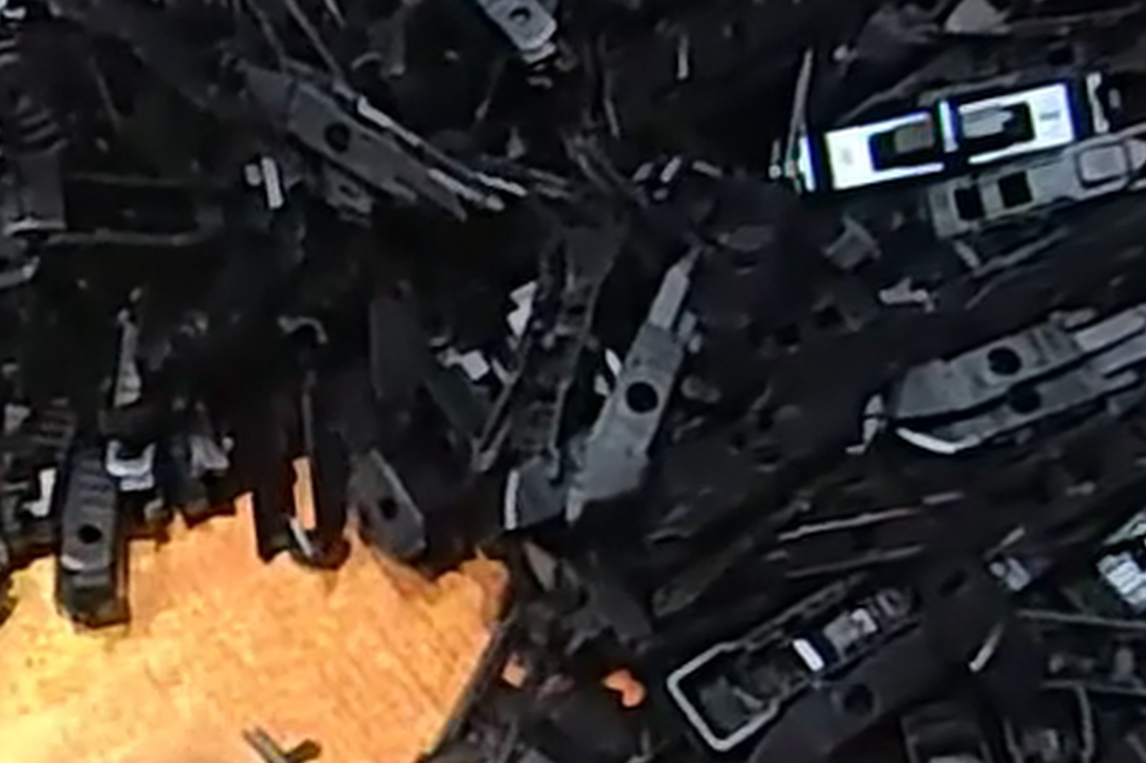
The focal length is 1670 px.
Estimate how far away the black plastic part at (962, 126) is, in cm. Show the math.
Edge pixels: (774, 168), (1104, 102)
Physical span ≈ 8.9 cm
Span in pixels = √((1104 - 774)² + (168 - 102)²) = 337 px
Distance = focal length · physical span / span in pixels = 1670 · 8.9 / 337 = 44.1 cm
